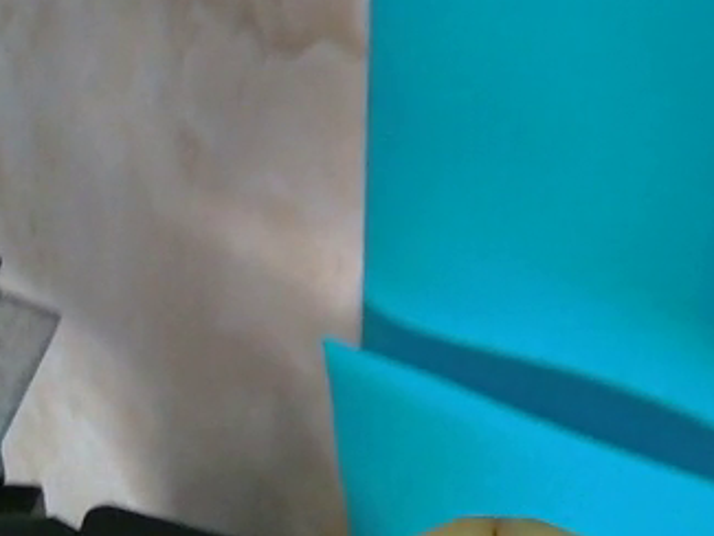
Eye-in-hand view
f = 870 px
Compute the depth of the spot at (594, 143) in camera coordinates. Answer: 12.4 cm
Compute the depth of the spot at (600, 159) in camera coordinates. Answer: 12.3 cm
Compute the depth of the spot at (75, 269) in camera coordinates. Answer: 26.8 cm
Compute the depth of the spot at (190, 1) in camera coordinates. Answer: 20.0 cm
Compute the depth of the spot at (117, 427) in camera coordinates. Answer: 26.3 cm
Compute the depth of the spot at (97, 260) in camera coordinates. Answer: 25.6 cm
